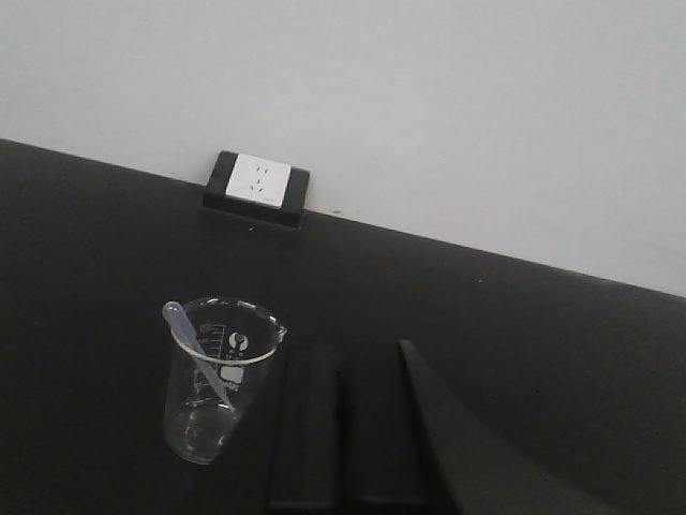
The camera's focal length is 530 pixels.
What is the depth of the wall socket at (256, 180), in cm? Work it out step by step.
Real span ≈ 8.6 cm
Endpoints: (231, 174), (286, 187)
Apparent span = √((286 - 231)² + (187 - 174)²) = 57 px
Distance from the camera = focal length · real span / apparent span = 530 · 8.6 / 57 = 80.0 cm
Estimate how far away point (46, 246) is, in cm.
59.7
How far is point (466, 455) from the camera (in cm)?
7.3
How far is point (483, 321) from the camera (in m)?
0.677
